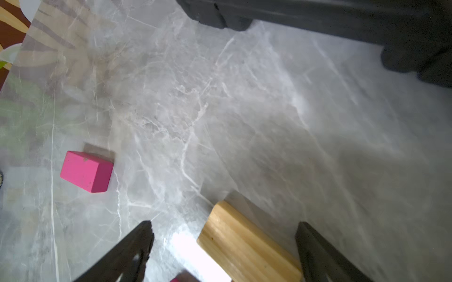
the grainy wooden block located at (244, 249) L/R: Right
